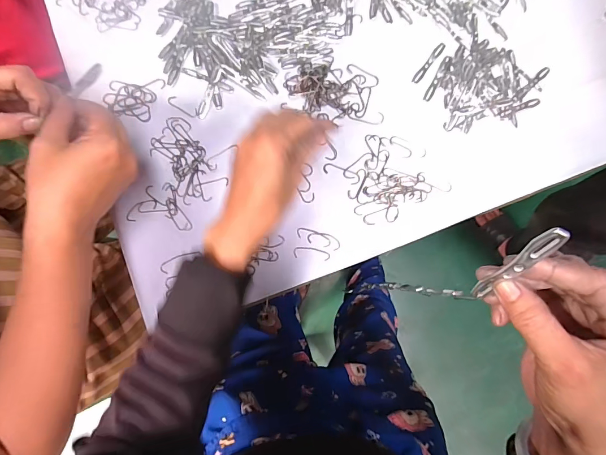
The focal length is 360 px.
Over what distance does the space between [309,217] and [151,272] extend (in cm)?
19.2

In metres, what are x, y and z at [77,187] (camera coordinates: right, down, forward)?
(-0.174, -0.031, 0.276)

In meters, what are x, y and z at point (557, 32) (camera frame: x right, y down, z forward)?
(0.331, -0.253, 0.466)

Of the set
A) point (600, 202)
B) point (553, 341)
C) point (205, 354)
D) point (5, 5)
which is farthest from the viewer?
point (600, 202)

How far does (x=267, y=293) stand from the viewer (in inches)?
15.99

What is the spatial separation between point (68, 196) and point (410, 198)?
0.344 meters

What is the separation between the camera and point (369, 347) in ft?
2.103

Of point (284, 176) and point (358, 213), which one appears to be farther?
point (358, 213)

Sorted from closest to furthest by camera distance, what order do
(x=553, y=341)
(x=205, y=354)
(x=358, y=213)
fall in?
1. (x=553, y=341)
2. (x=205, y=354)
3. (x=358, y=213)

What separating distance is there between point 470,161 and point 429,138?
0.183ft

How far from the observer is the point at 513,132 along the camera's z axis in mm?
443

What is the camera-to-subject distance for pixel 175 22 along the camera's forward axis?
1.510 ft

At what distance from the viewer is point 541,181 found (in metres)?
0.426

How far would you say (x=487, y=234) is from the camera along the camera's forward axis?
46.28 inches

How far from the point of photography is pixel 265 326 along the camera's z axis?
56.5 centimetres

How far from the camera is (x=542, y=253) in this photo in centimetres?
17.9

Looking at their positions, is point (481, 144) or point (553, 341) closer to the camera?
point (553, 341)

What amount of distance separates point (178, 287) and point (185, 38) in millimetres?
333

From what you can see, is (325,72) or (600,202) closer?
(325,72)

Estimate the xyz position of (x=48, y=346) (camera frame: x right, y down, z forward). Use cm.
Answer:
(-20.1, 9.3, 28.2)

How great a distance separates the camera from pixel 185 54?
0.453 metres

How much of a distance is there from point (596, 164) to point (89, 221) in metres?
0.548

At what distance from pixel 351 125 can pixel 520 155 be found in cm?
20.7
